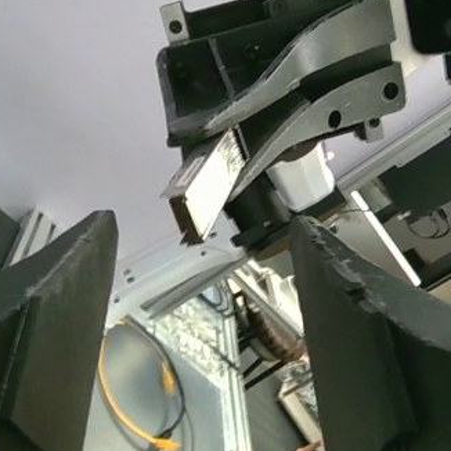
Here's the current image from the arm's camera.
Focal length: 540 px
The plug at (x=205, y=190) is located 1.1 cm from the end effector's fingertips.
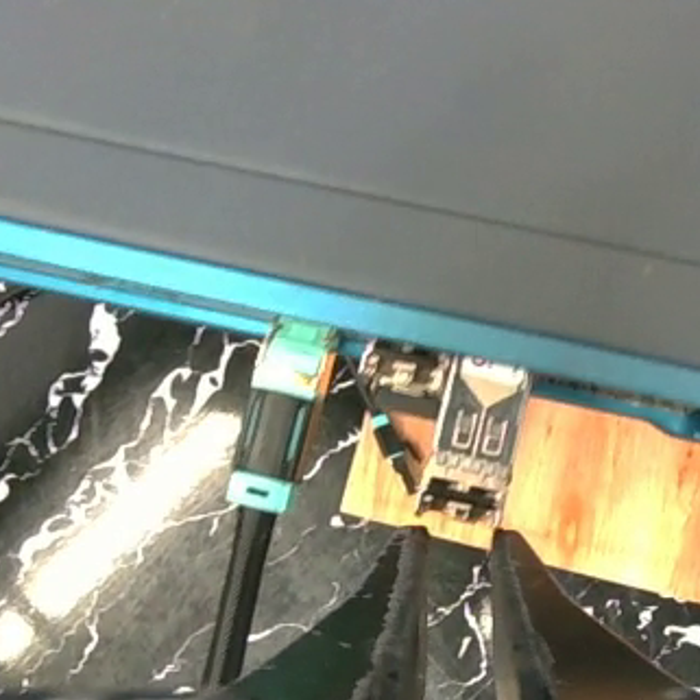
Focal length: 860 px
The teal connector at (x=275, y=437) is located 3.7 cm from the end effector's fingertips.
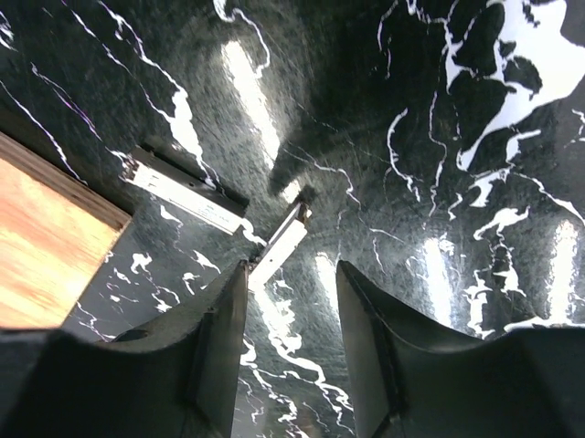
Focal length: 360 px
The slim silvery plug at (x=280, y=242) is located 2.1 cm from the end effector's fingertips.
